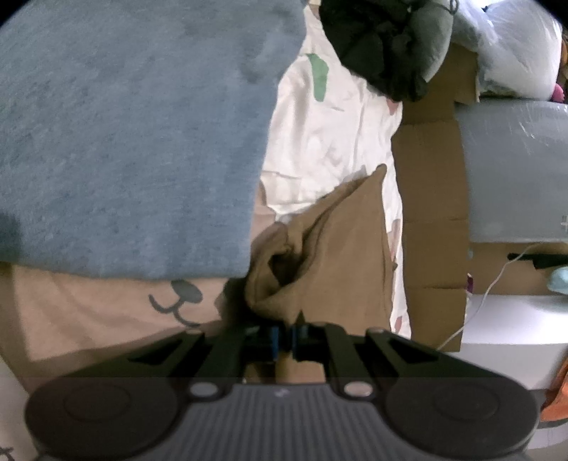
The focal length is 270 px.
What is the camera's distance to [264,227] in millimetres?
175

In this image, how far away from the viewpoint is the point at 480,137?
55.7cm

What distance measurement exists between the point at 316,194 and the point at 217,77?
0.14m

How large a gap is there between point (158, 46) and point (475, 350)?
1023mm

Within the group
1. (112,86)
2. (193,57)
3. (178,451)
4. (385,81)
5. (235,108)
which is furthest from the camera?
(385,81)

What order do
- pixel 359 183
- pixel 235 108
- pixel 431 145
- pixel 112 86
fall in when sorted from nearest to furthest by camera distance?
pixel 112 86
pixel 235 108
pixel 359 183
pixel 431 145

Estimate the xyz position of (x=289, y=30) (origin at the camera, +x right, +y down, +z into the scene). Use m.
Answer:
(0.006, -0.167, 0.149)

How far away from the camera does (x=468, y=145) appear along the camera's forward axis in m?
0.58

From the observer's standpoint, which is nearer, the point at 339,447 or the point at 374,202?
the point at 339,447

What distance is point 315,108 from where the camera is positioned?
217 mm

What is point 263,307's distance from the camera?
5.06 inches

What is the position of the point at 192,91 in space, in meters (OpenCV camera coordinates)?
(-0.044, -0.078, 0.108)

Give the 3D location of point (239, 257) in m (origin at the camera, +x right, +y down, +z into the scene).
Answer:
(-0.021, 0.005, 0.129)

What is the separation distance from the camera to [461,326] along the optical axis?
2.189 ft

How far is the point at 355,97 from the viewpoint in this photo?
1.064ft

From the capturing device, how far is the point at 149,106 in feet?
0.29

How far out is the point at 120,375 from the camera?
0.06 meters

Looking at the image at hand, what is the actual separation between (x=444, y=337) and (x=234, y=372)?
881 mm

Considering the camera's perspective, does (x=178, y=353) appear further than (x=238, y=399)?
Yes

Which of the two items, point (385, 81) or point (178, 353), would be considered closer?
point (178, 353)

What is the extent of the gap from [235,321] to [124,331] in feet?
0.21

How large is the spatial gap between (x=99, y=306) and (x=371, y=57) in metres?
0.44

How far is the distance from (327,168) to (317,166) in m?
0.02
